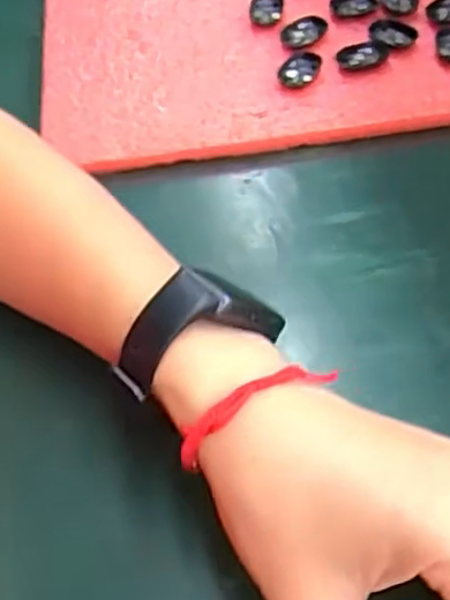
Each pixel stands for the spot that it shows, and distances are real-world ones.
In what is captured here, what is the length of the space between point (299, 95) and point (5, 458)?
231 millimetres

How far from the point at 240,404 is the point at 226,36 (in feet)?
0.884

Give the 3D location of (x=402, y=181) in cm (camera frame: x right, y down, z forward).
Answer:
(8.5, -5.7, 35.5)

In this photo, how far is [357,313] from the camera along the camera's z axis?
322mm

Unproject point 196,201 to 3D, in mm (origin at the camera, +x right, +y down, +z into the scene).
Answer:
(-14, -48, 368)

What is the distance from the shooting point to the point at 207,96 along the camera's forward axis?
0.401 meters

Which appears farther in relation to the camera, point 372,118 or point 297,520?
point 372,118

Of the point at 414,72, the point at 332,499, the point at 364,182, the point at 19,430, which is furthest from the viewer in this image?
the point at 414,72

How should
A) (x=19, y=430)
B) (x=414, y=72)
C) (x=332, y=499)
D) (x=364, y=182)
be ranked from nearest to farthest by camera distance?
(x=332, y=499) → (x=19, y=430) → (x=364, y=182) → (x=414, y=72)

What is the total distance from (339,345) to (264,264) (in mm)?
56

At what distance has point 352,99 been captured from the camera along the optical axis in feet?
1.267

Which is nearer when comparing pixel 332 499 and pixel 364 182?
pixel 332 499

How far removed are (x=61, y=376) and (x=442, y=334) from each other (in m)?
0.160

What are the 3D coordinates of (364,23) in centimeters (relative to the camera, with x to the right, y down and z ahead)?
(7.7, -15.3, 41.8)

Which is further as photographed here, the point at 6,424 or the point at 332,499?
the point at 6,424

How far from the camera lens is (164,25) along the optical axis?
434 millimetres

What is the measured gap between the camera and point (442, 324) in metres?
0.314

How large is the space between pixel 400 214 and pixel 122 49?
0.193m

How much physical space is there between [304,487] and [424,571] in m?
0.038

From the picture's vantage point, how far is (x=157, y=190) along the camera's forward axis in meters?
0.376

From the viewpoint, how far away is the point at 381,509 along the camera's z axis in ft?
0.635

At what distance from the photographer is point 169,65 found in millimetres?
417

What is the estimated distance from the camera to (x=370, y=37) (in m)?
0.410
